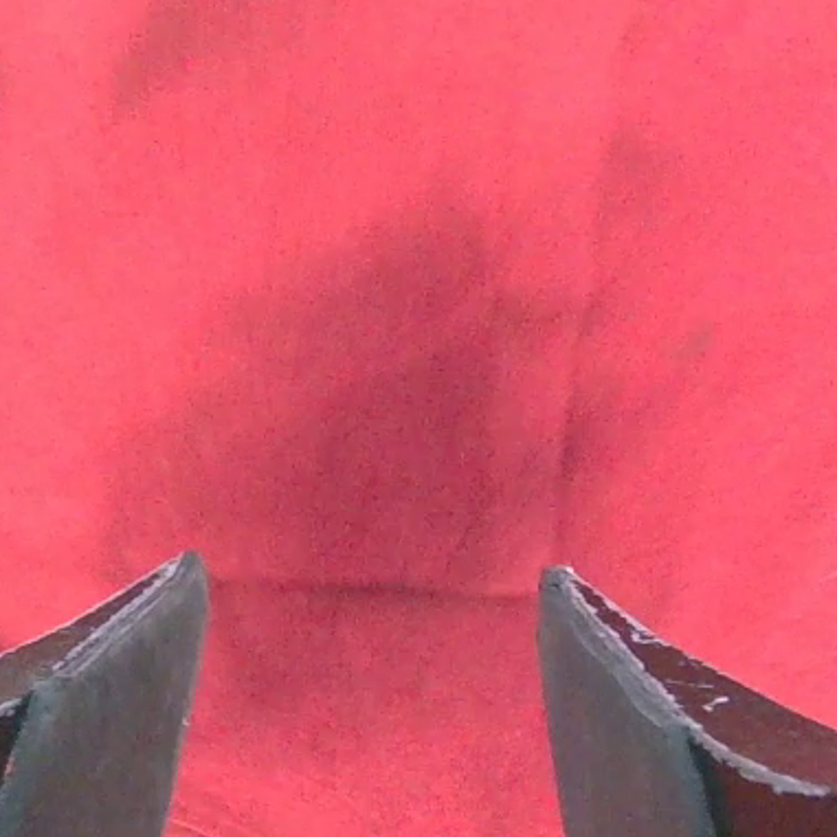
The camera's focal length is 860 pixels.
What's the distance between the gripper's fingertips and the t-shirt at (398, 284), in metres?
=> About 0.083 metres.
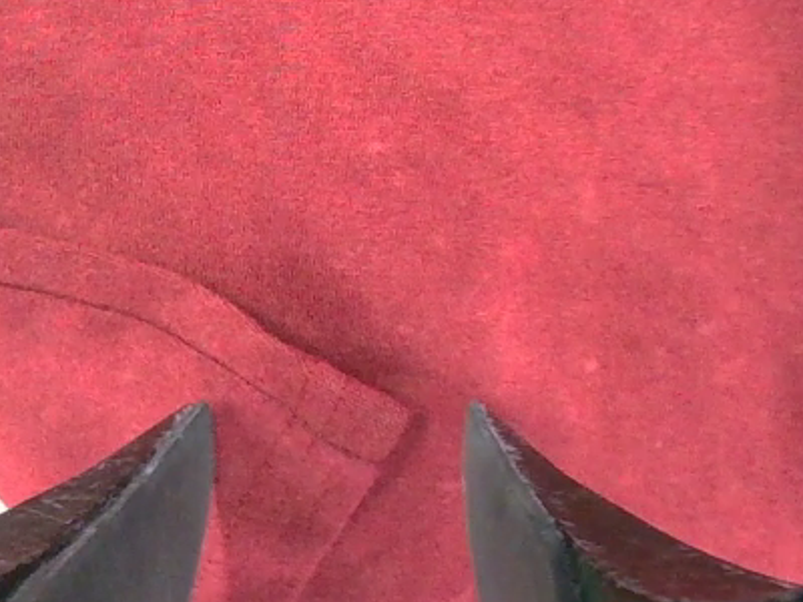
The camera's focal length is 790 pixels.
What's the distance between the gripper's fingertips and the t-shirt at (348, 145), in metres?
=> About 0.051 metres.
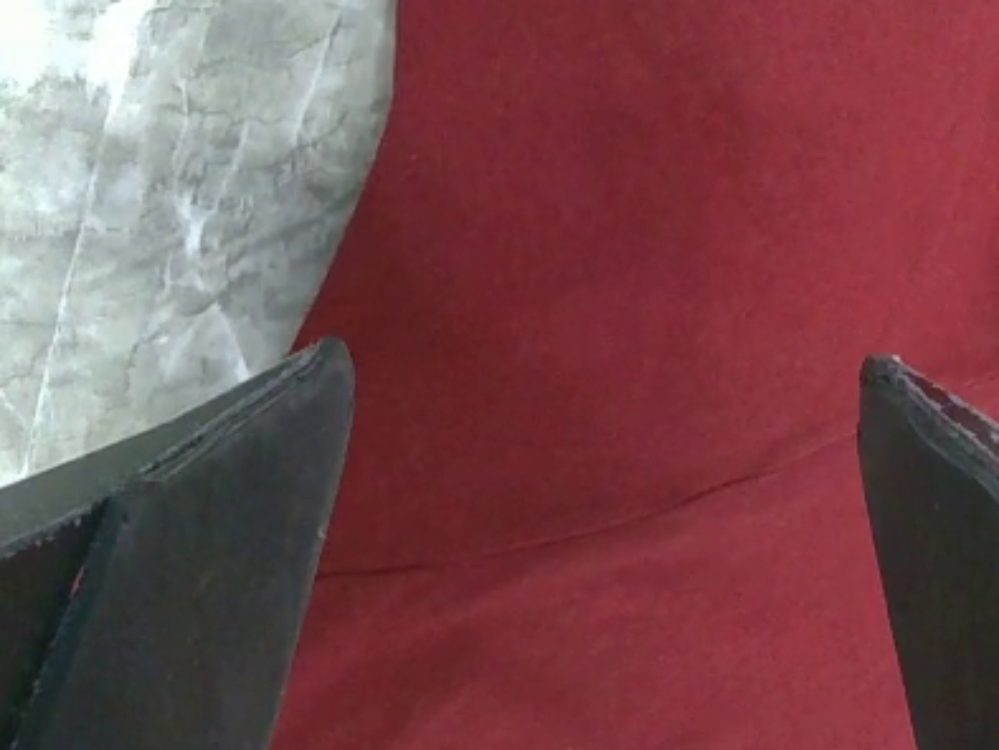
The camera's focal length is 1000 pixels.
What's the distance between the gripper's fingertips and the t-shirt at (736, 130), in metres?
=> About 0.084 metres.
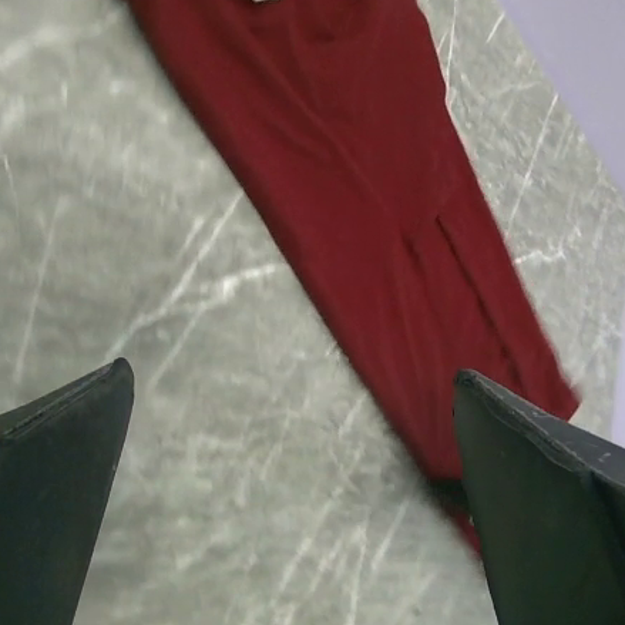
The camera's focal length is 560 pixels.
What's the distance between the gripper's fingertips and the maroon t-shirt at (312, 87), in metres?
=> About 0.302 metres.
